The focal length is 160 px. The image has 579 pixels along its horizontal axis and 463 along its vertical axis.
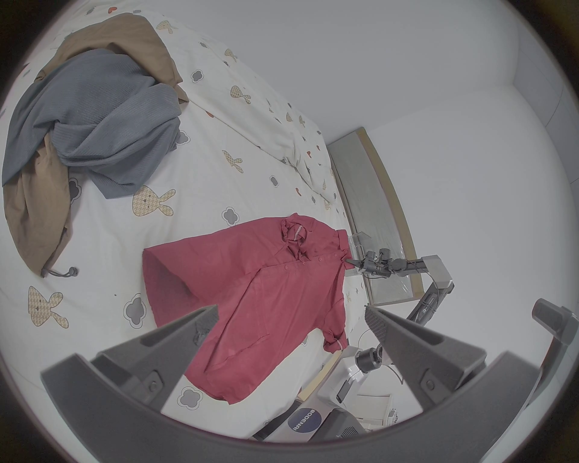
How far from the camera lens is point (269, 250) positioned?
0.410 meters

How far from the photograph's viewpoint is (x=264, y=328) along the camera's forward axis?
317 mm

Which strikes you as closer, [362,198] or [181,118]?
[181,118]

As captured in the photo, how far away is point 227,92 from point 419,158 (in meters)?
1.443

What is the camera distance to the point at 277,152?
592 millimetres

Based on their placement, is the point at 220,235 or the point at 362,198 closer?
the point at 220,235

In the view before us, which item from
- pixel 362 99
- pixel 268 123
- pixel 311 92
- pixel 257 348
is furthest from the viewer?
pixel 362 99

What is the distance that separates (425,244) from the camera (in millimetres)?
954

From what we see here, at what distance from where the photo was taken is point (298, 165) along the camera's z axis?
67.5 centimetres

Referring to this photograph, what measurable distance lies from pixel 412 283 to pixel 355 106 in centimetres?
139.2

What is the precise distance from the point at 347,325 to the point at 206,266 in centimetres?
71.2

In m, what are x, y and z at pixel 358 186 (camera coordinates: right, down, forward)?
(0.562, -0.376, 1.184)

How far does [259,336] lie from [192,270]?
0.202 m

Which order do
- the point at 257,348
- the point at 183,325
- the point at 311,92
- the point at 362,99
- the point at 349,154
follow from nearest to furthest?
the point at 183,325 < the point at 257,348 < the point at 311,92 < the point at 362,99 < the point at 349,154

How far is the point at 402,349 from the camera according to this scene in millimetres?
51

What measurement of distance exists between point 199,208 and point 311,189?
601 millimetres

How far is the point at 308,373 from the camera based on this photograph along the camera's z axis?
14.95 inches

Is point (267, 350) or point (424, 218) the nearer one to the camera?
point (267, 350)

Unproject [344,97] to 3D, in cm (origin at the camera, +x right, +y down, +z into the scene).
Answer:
(39.9, -96.9, 86.9)

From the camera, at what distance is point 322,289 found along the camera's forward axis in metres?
0.538

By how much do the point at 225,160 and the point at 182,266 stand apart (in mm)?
299

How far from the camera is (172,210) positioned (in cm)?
24.9

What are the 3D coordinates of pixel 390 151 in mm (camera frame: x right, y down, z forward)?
(889, -712, 1141)
